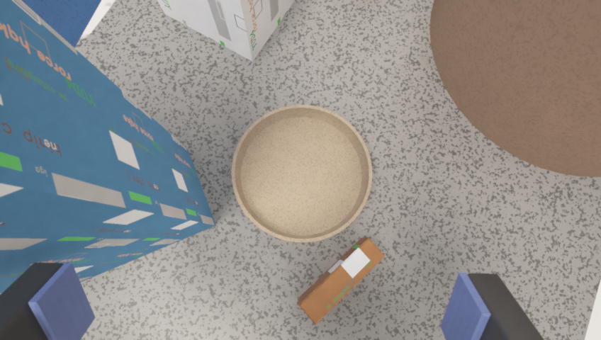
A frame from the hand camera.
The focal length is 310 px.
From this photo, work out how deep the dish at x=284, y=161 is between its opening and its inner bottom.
1 cm.
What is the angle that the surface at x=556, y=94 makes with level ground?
89 degrees.
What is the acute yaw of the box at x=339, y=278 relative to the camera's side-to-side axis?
42 degrees.
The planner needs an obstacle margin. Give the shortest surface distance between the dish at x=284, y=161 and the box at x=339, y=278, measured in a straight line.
1 cm.
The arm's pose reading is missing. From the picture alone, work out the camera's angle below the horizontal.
77 degrees.
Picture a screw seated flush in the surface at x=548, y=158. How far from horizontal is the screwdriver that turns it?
3 degrees.
